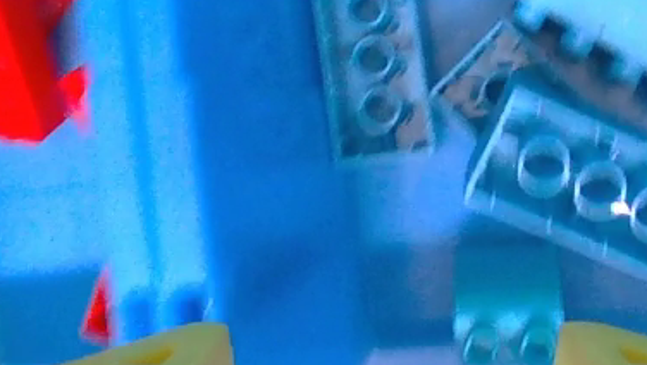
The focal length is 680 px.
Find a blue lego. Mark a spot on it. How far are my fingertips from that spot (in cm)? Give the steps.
Where the fingertips would meet: pixel (392, 355), depth ~ 9.3 cm
Blue lego: pixel (561, 174), depth ~ 17.5 cm
Forward = object depth - fingertip depth = 17.5 - 9.3 = 8.2 cm
Right of the fingertips ~ 4.5 cm
Down from the fingertips ~ -1.7 cm
Straight-line distance = sqrt(forward**2 + right**2 + down**2) = sqrt(8.2**2 + 4.5**2 + (-1.7)**2) = 9.5 cm
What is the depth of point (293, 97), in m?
0.187
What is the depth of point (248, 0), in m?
0.164
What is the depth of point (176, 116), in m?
0.132
